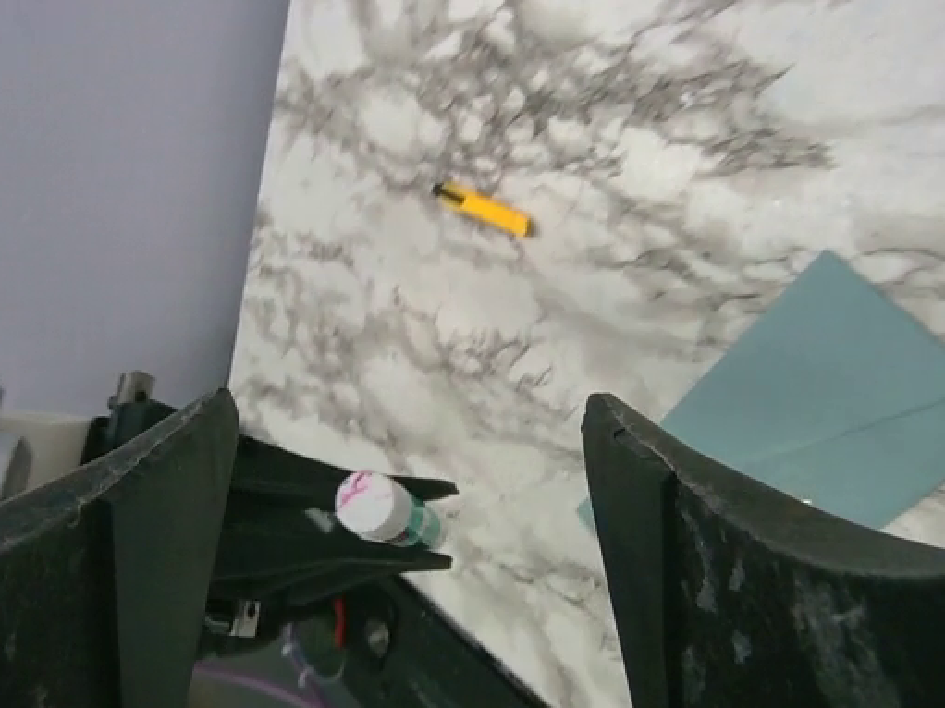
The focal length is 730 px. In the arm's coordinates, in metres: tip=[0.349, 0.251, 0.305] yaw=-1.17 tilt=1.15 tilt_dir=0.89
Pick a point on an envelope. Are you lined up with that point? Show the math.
Envelope: pixel (840, 403)
Where the gripper would land if lowered vertically: (868, 378)
Error right in the picture ≈ -0.013 m
Error up in the picture ≈ -0.013 m
Picture right, in the arm's axes = (cos(yaw), sin(yaw)) = (cos(-1.17), sin(-1.17)) = (0.390, -0.921)
Picture up, in the arm's axes = (-sin(yaw), cos(yaw)) = (0.921, 0.390)
Move = error right × picture right + error up × picture up = -0.013 × (0.390, -0.921) + (-0.013) × (0.921, 0.390) = (-0.017, 0.007) m
Target = tip + move = (0.349, 0.251) + (-0.017, 0.007) = (0.332, 0.258) m
Length of the move = √((-0.017)² + 0.007²) = 0.018 m
Lined up (within 0.02 m)? 0.018 < 0.02, so yes
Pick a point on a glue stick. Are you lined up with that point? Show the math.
Glue stick: pixel (376, 505)
Where the gripper would land if lowered vertically: (868, 378)
Error right in the picture ≈ -0.080 m
Error up in the picture ≈ -0.037 m
Picture right, in the arm's axes = (cos(yaw), sin(yaw)) = (cos(-1.17), sin(-1.17)) = (0.390, -0.921)
Picture up, in the arm's axes = (-sin(yaw), cos(yaw)) = (0.921, 0.390)
Move = error right × picture right + error up × picture up = -0.080 × (0.390, -0.921) + (-0.037) × (0.921, 0.390) = (-0.065, 0.059) m
Target = tip + move = (0.349, 0.251) + (-0.065, 0.059) = (0.284, 0.310) m
Length of the move = √((-0.065)² + 0.059²) = 0.088 m
Lined up (within 0.02 m)? 0.088 ≥ 0.02, so no
